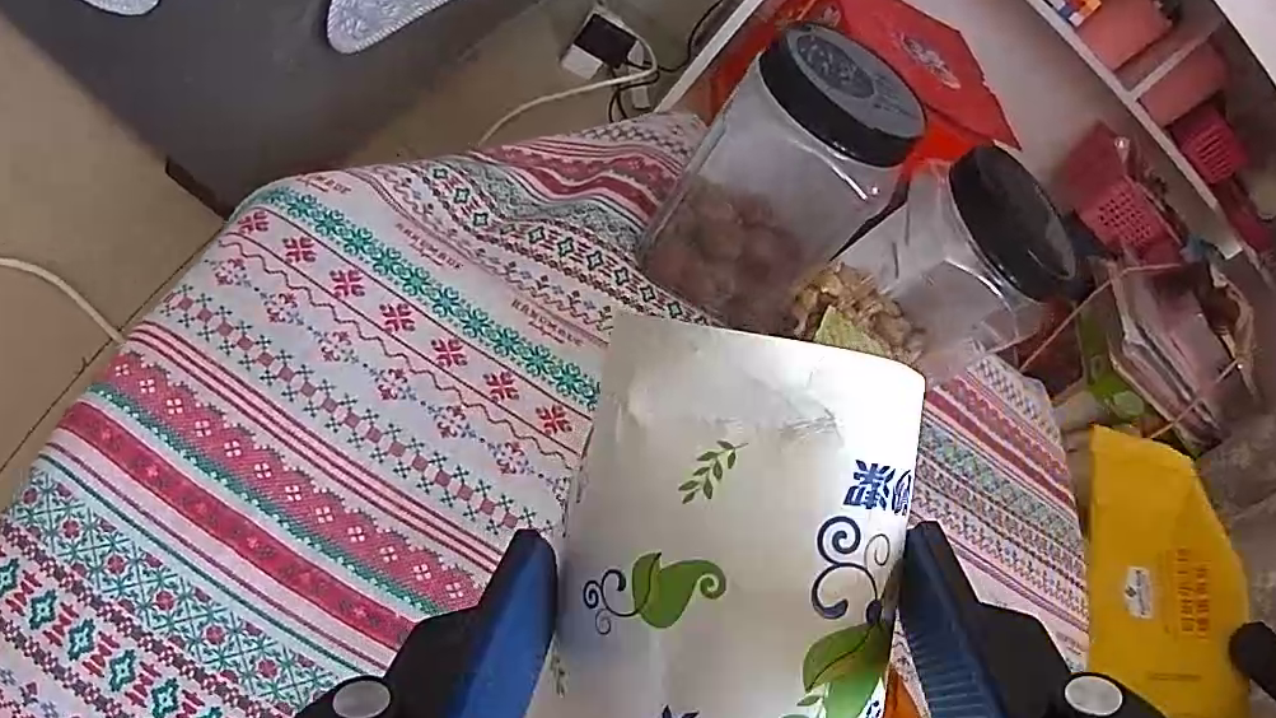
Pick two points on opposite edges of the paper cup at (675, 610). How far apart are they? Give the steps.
Actual size ≈ 4.8 cm
Edge pixels: (560, 591), (888, 645)
Size in pixels = √((888 - 560)² + (645 - 591)²) = 332 px
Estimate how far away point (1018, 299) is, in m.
0.40
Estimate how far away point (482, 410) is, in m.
0.33
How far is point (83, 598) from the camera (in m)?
0.19
